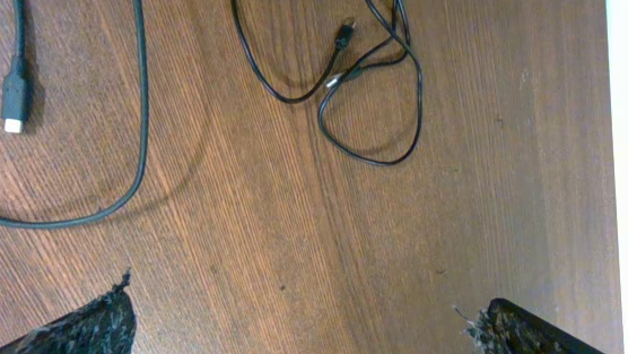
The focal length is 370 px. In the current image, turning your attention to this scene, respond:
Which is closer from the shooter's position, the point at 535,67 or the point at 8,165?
the point at 8,165

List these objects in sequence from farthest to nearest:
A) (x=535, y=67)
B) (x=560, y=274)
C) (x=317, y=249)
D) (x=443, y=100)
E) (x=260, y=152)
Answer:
(x=560, y=274)
(x=535, y=67)
(x=443, y=100)
(x=317, y=249)
(x=260, y=152)

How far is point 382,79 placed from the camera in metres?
0.305

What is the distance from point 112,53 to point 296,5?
0.128 metres

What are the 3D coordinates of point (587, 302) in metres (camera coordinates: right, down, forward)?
(0.372, 0.170, 0.487)

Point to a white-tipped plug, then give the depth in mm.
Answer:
(16,94), 199 mm

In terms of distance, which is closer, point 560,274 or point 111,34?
point 111,34

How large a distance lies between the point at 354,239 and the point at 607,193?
0.395 meters

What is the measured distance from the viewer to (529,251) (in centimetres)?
41.8

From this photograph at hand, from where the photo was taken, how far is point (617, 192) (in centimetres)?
48.6

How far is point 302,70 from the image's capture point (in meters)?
0.273

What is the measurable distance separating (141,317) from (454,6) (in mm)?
357

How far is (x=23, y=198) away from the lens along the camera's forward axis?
0.208 meters

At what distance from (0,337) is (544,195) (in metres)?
0.501

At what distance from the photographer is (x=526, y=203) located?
407 mm

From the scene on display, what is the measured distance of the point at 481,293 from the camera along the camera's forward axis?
0.389 meters

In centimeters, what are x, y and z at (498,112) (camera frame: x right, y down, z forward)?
(18.8, -6.5, 37.1)

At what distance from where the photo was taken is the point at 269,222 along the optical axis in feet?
0.899
